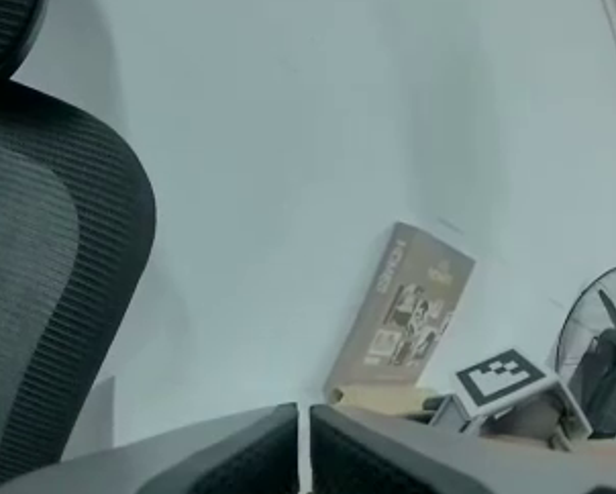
Does the grey-brown book sit beyond the 30cm mark from the camera?
yes
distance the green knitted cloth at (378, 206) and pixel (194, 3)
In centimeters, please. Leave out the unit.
not in the image
